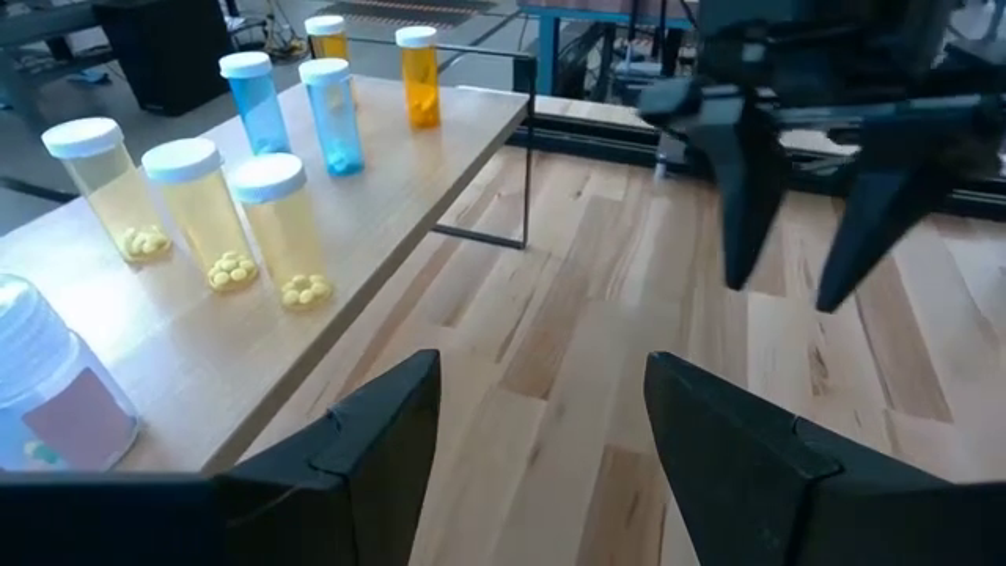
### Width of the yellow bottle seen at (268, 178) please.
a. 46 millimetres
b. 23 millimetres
b. 23 millimetres

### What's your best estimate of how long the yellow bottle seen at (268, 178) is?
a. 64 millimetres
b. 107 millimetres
a. 64 millimetres

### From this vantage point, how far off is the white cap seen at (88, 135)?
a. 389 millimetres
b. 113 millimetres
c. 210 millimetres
c. 210 millimetres

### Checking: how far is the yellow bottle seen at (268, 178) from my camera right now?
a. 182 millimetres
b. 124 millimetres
a. 182 millimetres

